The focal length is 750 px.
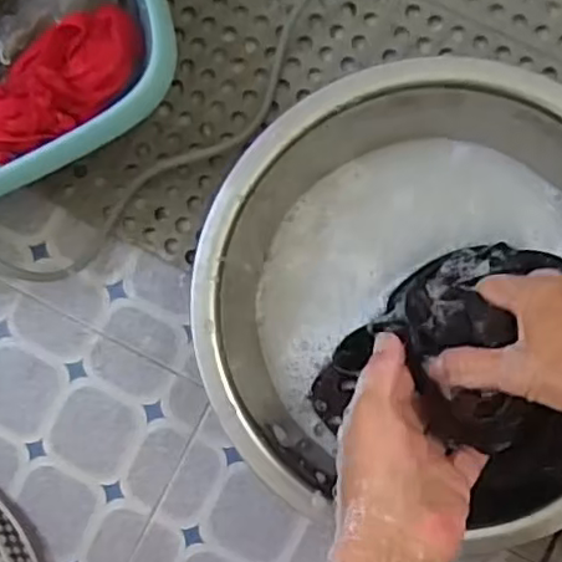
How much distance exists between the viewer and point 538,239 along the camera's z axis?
1.842ft

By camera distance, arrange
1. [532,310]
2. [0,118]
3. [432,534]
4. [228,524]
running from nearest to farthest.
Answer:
[432,534] → [532,310] → [0,118] → [228,524]

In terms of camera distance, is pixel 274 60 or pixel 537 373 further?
pixel 274 60

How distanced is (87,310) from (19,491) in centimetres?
16.5

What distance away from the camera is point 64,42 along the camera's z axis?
0.531 m

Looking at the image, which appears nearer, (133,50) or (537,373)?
(537,373)

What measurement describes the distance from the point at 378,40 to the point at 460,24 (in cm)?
6.7

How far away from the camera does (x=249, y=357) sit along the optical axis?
1.820 ft

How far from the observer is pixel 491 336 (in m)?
0.417

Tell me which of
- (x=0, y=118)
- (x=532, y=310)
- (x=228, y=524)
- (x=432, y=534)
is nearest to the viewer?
(x=432, y=534)

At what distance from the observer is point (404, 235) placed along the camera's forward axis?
22.71 inches

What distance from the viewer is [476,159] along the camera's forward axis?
57.7cm

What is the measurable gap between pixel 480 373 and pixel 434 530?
91 mm

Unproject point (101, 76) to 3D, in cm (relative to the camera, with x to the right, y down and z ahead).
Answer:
(-12.4, -14.0, 53.7)

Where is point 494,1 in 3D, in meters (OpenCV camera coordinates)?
(0.173, -0.224, 0.626)

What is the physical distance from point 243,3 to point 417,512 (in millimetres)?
461

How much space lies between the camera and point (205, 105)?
0.643 meters

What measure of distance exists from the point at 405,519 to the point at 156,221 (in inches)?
14.29

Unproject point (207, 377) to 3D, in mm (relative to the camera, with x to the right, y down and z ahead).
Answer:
(-51, 67, 514)

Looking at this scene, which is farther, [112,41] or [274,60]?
[274,60]

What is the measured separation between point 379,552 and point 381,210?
0.974ft

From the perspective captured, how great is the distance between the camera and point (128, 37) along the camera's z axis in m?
0.545

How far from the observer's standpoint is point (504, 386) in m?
0.398
